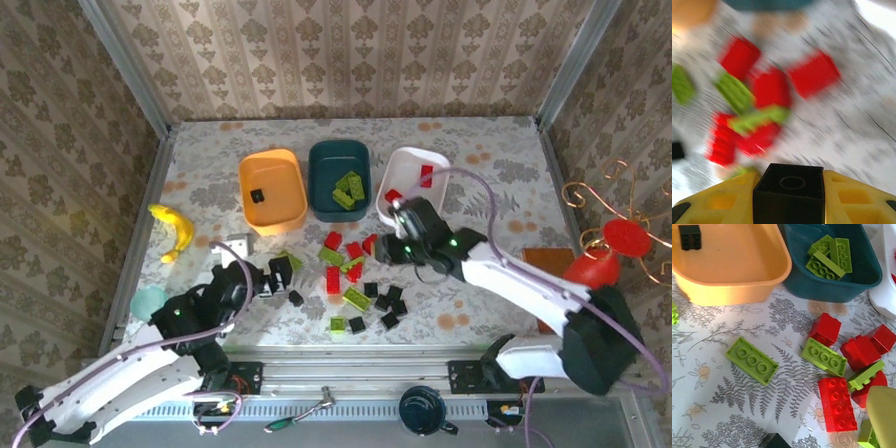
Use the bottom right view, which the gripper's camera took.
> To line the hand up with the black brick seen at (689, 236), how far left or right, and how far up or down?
That's 10.9 centimeters to the left and 5.5 centimeters up.
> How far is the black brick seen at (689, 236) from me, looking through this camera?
The depth is 31.0 centimeters.
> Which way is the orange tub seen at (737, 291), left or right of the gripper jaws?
My answer: left.
